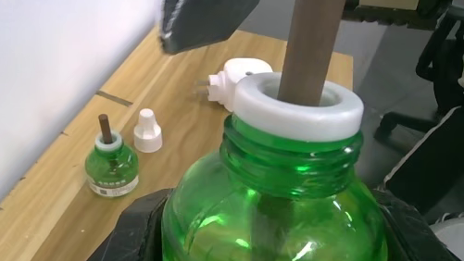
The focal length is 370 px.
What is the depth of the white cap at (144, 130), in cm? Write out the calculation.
True size ~ 2.8 cm
Opposite edges: (133, 130), (160, 130)
Size in the image = 160 - 133 = 27 px
Distance = focal length * true size / size in the image = 370 * 2.8 / 27 = 38.4 cm
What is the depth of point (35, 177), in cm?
35.4
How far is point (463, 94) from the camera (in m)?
0.901
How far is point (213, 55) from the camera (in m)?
0.515
